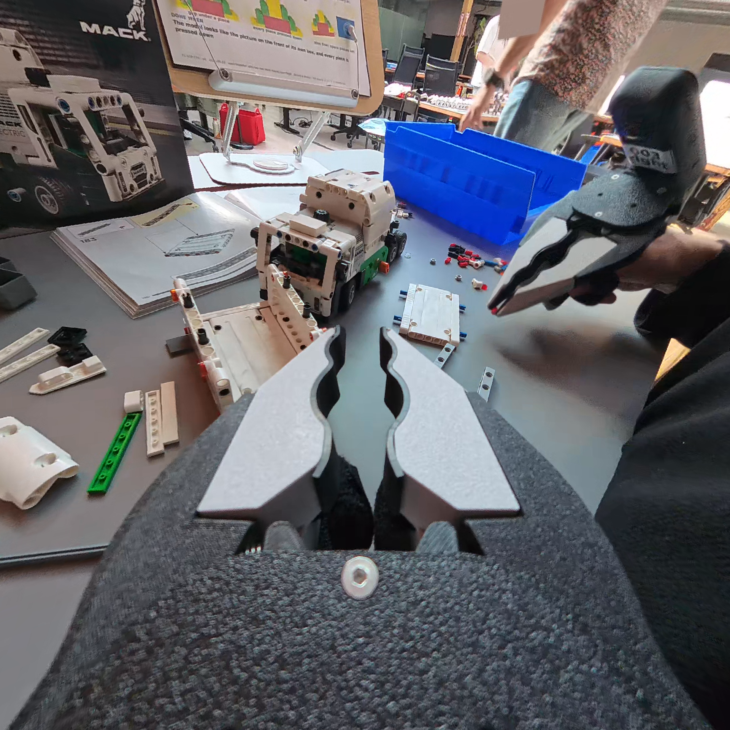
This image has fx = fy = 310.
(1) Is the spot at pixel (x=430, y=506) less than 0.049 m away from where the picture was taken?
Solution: no
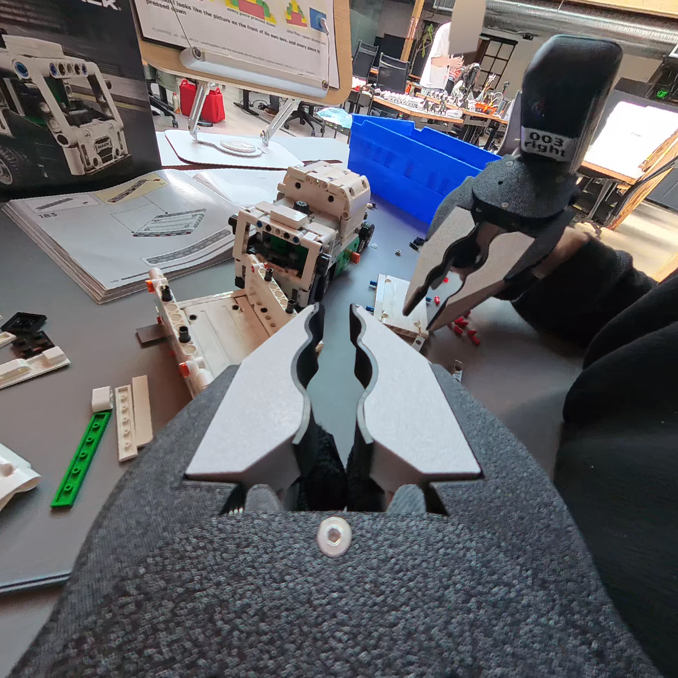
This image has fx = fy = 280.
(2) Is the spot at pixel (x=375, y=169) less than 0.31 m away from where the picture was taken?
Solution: no
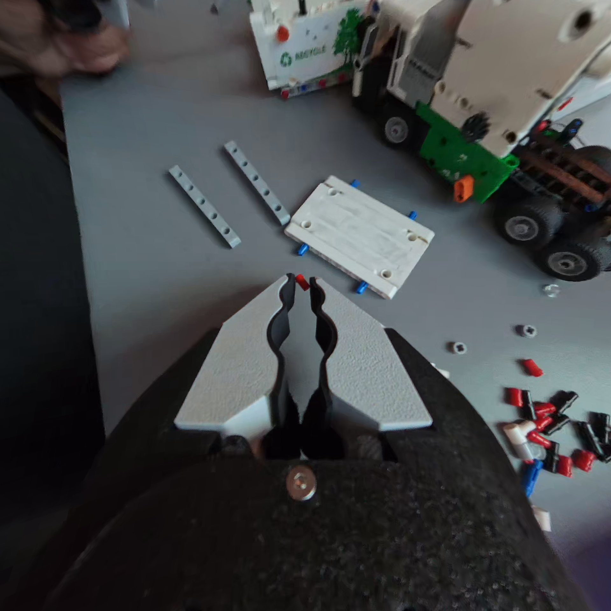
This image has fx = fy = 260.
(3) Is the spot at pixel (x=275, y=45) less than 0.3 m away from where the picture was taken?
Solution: yes
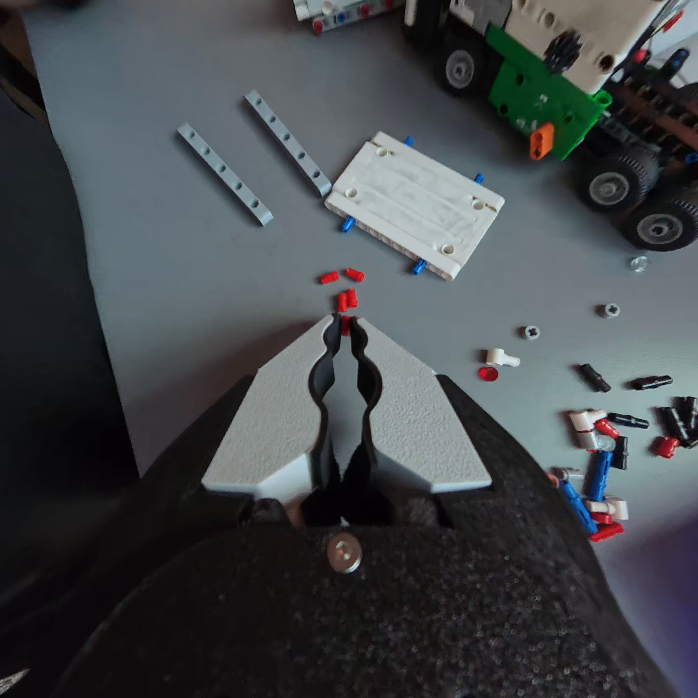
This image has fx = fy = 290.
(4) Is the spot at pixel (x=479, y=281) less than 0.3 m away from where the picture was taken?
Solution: yes
